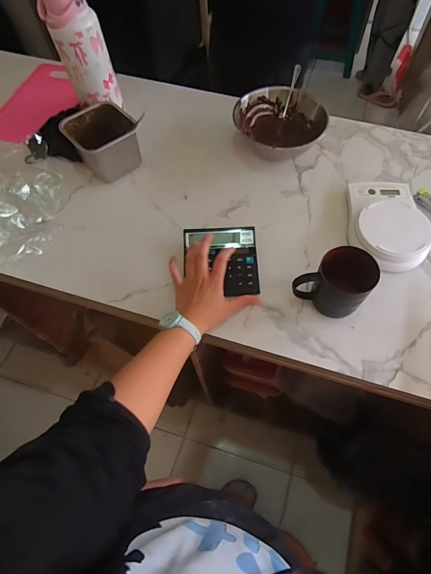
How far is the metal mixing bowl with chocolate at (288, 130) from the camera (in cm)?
70.1
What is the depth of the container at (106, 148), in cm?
65.6
